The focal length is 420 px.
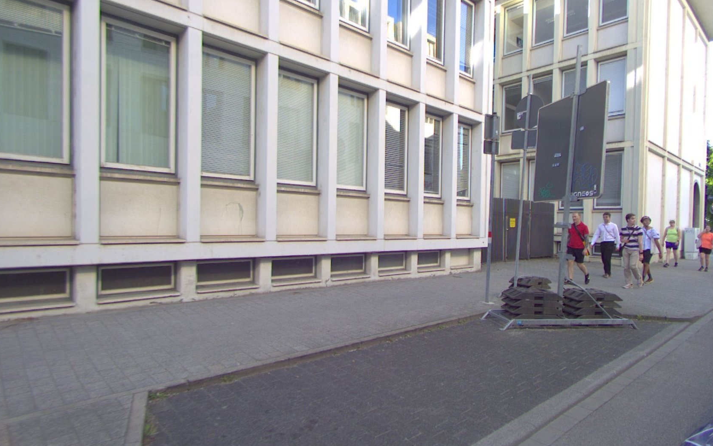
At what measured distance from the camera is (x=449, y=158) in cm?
1057

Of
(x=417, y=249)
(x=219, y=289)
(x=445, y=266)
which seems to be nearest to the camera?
(x=219, y=289)

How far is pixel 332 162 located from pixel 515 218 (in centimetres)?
875

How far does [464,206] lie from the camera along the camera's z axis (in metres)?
11.2

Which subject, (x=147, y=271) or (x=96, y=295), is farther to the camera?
(x=147, y=271)

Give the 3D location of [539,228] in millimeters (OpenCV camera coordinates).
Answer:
(6784, 214, 15675)

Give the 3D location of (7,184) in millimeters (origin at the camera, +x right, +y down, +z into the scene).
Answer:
(-4102, -434, 5017)

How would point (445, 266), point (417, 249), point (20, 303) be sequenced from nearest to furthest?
1. point (20, 303)
2. point (417, 249)
3. point (445, 266)

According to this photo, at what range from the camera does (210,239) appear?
6397 millimetres

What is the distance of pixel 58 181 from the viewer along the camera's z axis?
5356 mm

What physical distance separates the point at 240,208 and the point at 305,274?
70.6 inches

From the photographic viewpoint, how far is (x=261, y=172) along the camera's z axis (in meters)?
7.13

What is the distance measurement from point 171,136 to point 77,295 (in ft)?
8.05

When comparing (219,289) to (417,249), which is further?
(417,249)

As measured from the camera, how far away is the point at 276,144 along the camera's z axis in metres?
7.13

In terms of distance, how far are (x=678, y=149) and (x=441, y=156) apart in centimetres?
1371

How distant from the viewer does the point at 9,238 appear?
4955 mm

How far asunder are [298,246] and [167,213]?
7.23 ft

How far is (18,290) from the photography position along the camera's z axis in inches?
204

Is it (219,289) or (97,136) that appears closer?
(97,136)

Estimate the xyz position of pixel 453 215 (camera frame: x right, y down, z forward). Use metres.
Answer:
(2.42, -0.17, 10.53)

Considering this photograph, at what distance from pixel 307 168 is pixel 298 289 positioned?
218 cm

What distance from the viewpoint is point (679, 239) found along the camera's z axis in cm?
1843
